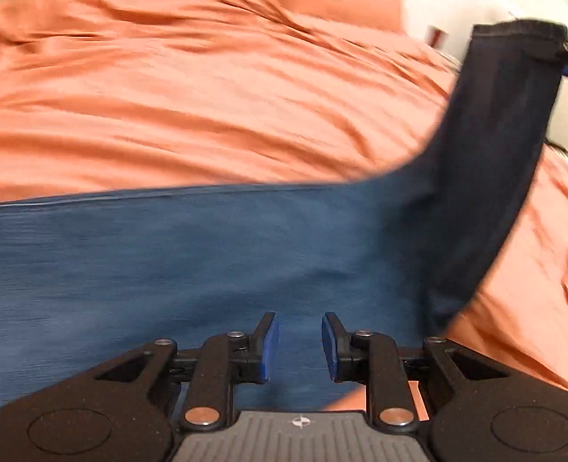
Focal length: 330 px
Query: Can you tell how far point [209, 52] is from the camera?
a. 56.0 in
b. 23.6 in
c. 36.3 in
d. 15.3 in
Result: b
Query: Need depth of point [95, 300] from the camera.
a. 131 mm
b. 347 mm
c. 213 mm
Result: c
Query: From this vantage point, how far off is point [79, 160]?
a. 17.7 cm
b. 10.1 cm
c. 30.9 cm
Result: c
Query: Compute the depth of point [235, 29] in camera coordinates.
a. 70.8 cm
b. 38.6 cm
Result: a
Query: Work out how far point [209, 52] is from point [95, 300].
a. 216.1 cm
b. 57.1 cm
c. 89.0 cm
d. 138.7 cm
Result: b
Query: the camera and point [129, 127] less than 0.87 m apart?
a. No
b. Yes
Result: b
